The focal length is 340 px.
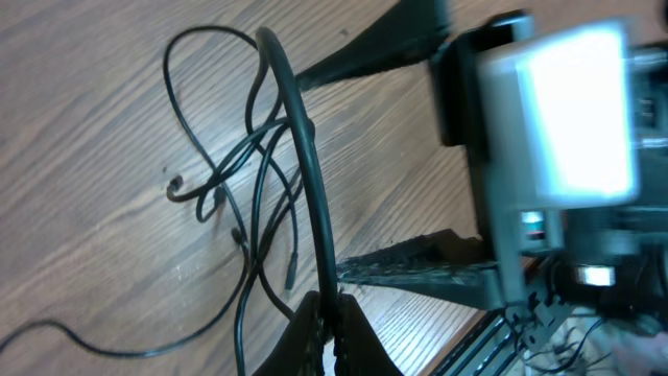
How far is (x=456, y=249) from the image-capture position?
17.4 centimetres

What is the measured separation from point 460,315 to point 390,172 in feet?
0.657

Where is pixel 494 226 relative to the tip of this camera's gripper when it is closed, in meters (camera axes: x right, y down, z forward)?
(0.067, -0.018, 0.045)

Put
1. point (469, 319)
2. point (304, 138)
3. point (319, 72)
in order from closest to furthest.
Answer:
point (304, 138)
point (319, 72)
point (469, 319)

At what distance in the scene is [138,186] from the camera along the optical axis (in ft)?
1.158

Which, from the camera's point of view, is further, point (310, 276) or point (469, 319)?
point (469, 319)

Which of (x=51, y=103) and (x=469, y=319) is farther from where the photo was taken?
(x=469, y=319)

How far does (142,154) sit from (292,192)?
0.164 meters

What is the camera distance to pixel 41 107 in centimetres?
33.9

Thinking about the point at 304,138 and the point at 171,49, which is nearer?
the point at 304,138

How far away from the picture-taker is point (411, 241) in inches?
7.66

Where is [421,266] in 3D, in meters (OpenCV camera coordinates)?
(0.041, 0.037, 0.162)

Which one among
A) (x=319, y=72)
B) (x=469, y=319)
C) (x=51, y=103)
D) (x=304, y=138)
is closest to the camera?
(x=304, y=138)

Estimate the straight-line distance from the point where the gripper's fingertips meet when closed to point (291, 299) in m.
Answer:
0.301

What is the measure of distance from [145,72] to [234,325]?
0.950 feet

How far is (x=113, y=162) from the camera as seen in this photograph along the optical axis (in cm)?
35.0

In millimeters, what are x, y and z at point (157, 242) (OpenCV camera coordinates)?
(-186, 56, 352)

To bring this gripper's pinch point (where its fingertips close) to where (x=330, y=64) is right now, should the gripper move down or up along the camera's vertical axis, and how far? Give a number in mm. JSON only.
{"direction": "up", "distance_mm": 90}

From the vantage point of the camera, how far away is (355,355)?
60 mm

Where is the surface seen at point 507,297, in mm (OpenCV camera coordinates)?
(73, 46, 143)

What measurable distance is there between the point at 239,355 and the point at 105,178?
23.2 centimetres

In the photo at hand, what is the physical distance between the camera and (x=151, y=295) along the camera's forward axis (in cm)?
34.6

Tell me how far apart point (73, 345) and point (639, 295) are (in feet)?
1.743

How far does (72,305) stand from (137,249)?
3.02 inches

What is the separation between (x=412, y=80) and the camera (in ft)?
1.454

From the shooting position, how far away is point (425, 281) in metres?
0.155

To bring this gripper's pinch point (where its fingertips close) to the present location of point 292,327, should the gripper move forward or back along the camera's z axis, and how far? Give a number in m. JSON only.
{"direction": "back", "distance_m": 0.024}
